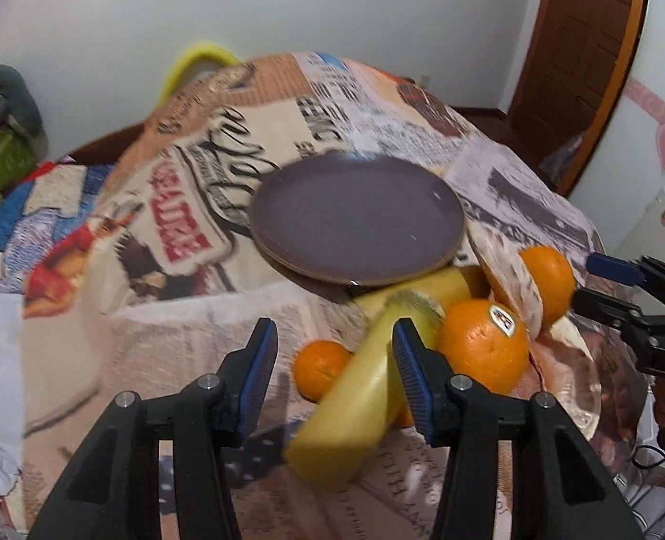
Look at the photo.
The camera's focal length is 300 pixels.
Q: Seen from the camera, which is farther off, the spot at pixel column 353, row 281 or the spot at pixel column 413, row 455?
A: spot at pixel column 353, row 281
Q: Which one is deeper in the image, the spot at pixel column 549, row 117 or the spot at pixel column 534, row 334?
A: spot at pixel column 549, row 117
Q: Tell me by how much the spot at pixel column 455, row 67 is farther from the camera than the spot at pixel column 297, row 294. Give it in meters. Digits only.
A: 1.237
Q: Please determine how far apart the spot at pixel column 534, row 334 and the spot at pixel column 353, row 281 are. Give it in meters. Digits only.
A: 0.135
Q: How far is the spot at pixel column 286, row 30 from me, looking through this camera (meters)? Digits only.
A: 1.007
